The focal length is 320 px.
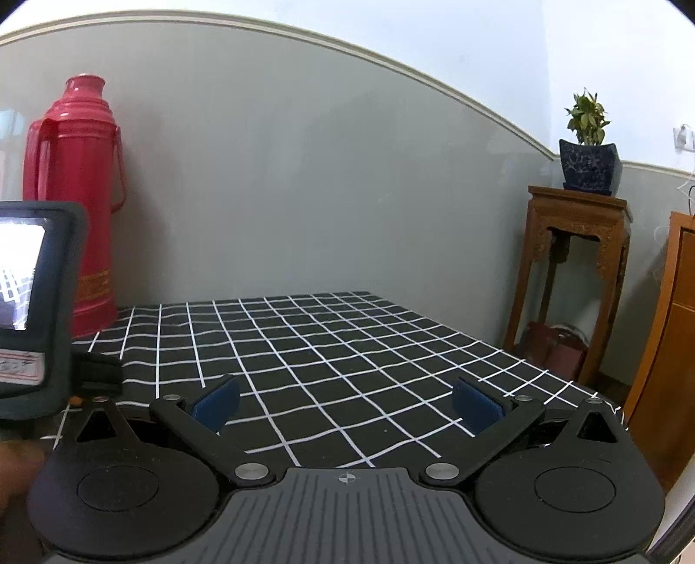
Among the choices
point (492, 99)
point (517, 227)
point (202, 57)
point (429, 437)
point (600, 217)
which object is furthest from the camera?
point (517, 227)

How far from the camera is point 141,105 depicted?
38.3 cm

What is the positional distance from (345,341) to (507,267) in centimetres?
79.3

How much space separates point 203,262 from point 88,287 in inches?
8.58

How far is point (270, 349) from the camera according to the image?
37.1 cm

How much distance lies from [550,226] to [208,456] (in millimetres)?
969

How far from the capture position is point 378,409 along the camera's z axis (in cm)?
27.2

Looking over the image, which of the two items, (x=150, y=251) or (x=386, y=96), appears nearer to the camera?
(x=150, y=251)

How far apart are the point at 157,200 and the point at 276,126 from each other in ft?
0.806

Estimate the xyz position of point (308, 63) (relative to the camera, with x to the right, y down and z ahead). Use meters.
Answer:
(-0.075, -0.463, 0.509)

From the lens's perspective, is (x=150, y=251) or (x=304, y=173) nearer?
(x=150, y=251)

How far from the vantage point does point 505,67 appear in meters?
0.795

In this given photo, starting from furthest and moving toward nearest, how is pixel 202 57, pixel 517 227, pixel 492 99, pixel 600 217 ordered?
pixel 517 227
pixel 492 99
pixel 600 217
pixel 202 57

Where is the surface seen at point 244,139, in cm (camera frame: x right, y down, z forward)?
(-17.7, -28.0, 49.4)

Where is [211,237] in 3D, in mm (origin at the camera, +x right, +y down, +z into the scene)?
(-230, -108, 510)

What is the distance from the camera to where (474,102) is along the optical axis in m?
0.745

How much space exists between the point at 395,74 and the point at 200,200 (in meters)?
0.516

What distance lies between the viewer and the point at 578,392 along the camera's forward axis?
300 millimetres

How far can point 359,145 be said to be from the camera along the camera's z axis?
0.610 m

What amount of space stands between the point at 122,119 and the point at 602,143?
131.1 cm

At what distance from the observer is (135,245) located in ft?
1.456

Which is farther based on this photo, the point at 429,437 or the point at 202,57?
the point at 202,57

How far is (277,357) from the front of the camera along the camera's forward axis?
353 millimetres
